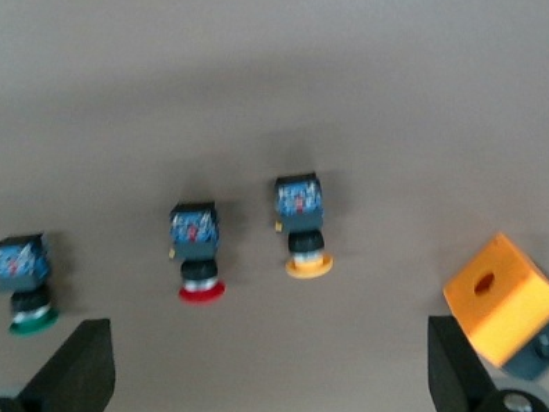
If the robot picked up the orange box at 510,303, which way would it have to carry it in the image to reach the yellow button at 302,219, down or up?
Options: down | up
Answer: up
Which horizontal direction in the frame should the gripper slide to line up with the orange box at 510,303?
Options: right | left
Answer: right
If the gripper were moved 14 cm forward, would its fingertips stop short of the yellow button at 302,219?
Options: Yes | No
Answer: Yes
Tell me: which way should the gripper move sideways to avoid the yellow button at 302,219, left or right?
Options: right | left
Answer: left
